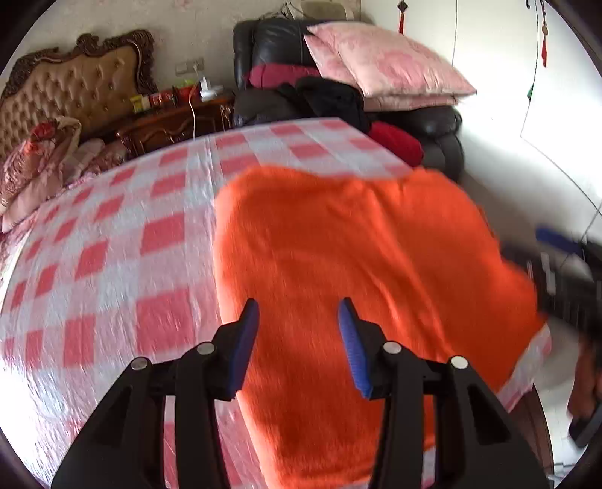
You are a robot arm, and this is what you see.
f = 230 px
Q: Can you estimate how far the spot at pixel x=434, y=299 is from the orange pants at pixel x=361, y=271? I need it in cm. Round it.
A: It's about 6 cm.
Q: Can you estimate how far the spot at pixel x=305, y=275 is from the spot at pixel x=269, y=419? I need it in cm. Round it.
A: It's about 10 cm.
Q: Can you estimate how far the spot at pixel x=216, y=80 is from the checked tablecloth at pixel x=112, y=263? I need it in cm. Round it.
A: It's about 134 cm.
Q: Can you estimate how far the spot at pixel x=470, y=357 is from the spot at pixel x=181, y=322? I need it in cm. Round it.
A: It's about 21 cm.
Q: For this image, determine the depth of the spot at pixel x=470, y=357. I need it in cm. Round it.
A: Roughly 11 cm from the viewpoint.
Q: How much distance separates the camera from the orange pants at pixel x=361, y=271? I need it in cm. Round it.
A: About 16 cm.
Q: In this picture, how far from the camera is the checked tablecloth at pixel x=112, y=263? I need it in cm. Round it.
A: Around 20 cm.
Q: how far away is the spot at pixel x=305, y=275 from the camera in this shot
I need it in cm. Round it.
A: Looks like 16 cm.
